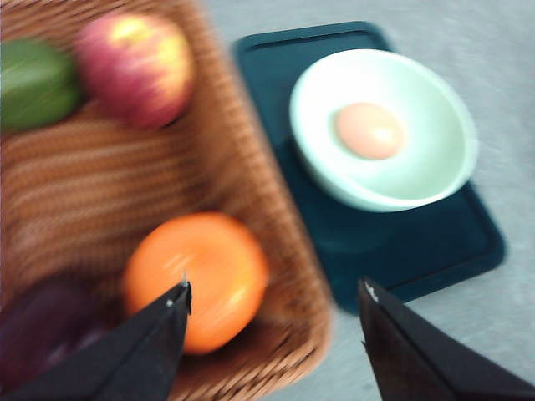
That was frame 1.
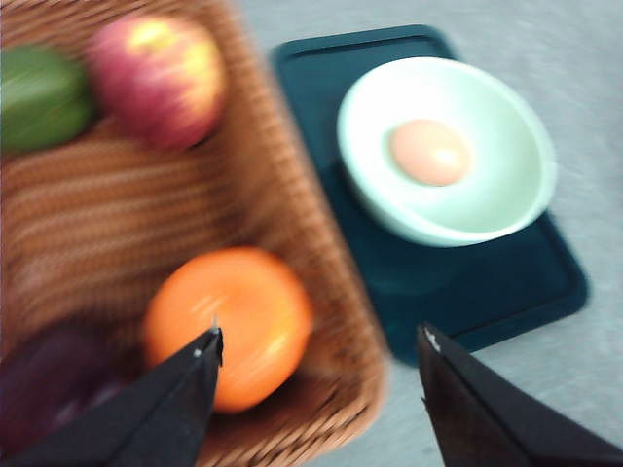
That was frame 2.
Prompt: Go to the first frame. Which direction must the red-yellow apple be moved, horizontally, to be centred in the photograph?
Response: right

